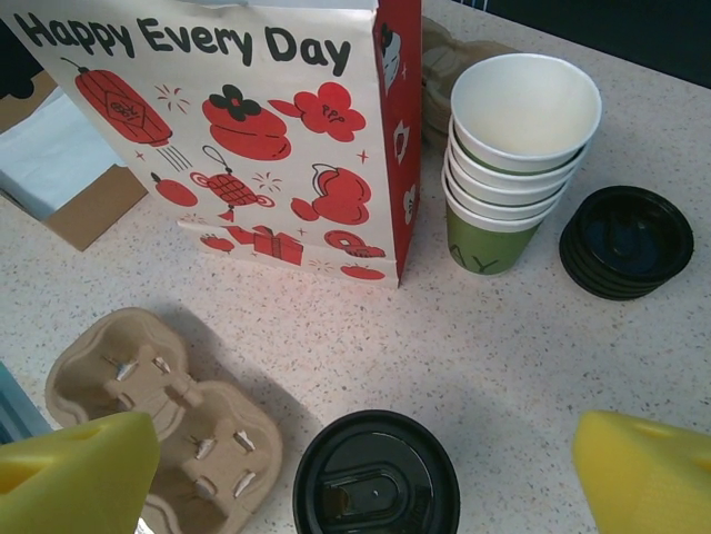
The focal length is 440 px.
<question>In a horizontally flipped copy of this photo, which side of the cup would the lid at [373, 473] be on: left or right?</question>
<answer>Right</answer>
<question>If a wipe transition reveals the image starting from the left edge, is the gripper revealed after or before the cup?</question>
<answer>Before</answer>
